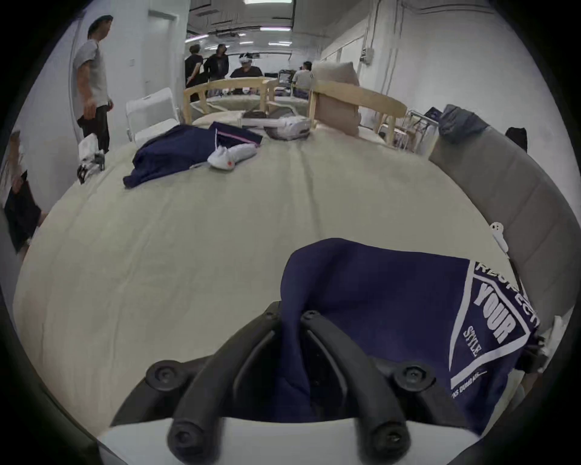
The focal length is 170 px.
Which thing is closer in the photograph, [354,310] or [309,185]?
[354,310]

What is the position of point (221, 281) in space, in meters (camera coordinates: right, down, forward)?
(-0.081, 0.057, 0.187)

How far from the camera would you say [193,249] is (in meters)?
0.21

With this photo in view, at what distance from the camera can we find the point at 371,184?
37.7cm

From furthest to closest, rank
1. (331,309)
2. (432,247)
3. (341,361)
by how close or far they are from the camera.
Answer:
(432,247) > (331,309) > (341,361)

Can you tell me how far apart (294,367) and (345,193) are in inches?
12.51

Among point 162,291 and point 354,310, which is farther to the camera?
point 162,291

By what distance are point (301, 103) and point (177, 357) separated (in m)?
1.93

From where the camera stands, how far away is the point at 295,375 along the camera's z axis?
0.08 meters

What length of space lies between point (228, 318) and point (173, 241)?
14.3 cm

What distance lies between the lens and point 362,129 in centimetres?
96.7

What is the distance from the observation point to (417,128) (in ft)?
6.10

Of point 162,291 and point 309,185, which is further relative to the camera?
point 309,185

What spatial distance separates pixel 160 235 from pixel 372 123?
383.8cm

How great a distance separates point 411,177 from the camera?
18.34 inches

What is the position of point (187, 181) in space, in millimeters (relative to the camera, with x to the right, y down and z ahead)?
(-220, -112, 316)

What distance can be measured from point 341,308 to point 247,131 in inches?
19.81

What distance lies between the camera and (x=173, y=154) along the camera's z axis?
32.2 cm

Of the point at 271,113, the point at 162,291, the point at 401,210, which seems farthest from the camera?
the point at 271,113

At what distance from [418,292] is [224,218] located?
0.918 feet

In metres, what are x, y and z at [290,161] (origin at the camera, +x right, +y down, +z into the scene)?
(-0.001, -0.177, 0.404)

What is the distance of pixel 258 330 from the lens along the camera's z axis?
80 mm

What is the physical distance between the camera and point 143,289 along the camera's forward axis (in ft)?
0.53
